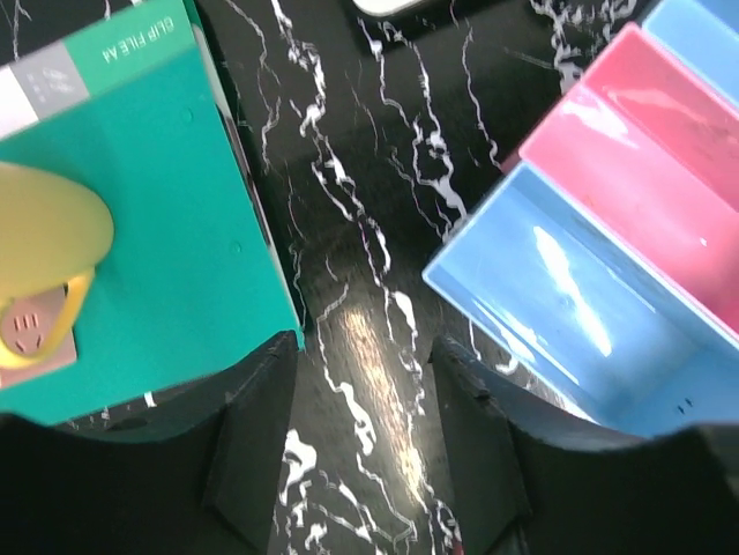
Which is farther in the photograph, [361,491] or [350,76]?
[361,491]

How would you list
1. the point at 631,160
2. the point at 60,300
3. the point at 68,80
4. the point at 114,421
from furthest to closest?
the point at 114,421, the point at 60,300, the point at 68,80, the point at 631,160

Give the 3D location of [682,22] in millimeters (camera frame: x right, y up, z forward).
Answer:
(180, 149, 257)

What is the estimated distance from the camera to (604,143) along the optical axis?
10.59 inches

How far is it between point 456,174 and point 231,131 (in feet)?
0.482

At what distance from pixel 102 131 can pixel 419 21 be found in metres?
0.217

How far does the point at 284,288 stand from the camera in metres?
0.288

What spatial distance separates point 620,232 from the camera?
0.275 metres

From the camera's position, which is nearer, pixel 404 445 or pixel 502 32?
pixel 502 32

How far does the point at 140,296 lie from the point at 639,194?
33.2 cm

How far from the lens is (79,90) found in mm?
290

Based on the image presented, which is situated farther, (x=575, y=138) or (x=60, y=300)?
(x=60, y=300)

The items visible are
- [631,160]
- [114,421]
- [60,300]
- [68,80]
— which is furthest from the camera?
[114,421]

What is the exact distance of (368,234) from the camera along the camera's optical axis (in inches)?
11.67

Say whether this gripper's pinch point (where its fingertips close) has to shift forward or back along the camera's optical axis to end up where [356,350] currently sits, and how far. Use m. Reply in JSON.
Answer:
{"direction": "forward", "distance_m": 0.157}

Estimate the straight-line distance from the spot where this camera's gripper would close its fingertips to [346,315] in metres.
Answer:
0.156

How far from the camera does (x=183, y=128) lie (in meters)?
0.282

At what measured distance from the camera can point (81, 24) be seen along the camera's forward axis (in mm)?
301

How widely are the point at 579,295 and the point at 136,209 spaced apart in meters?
0.294

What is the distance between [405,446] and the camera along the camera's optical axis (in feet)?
1.018

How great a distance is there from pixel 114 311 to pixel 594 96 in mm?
344

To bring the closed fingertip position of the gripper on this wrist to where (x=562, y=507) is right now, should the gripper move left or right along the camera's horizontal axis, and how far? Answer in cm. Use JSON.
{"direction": "right", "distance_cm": 2.6}

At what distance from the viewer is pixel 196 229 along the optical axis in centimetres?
29.3

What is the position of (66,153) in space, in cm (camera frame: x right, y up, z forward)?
(-20.5, 8.6, 30.0)

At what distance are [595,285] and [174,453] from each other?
0.280 metres

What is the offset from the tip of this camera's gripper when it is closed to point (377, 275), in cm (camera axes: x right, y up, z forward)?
(0.6, 2.3, 15.0)

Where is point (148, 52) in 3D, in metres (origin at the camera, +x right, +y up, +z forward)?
(-0.140, 0.143, 0.279)
